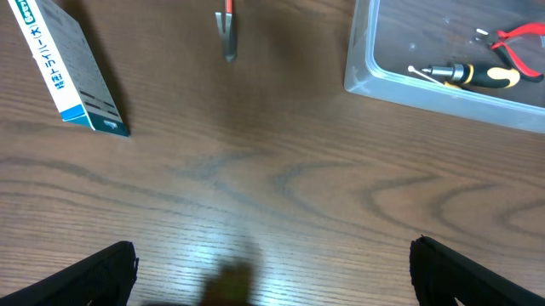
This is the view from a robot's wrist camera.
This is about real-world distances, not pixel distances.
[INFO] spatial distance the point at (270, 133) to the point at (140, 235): 7.4 inches
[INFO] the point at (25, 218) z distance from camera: 11.6 inches
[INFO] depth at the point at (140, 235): 12.2 inches
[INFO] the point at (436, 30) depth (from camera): 14.5 inches
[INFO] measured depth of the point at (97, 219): 12.0 inches
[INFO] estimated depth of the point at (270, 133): 13.1 inches
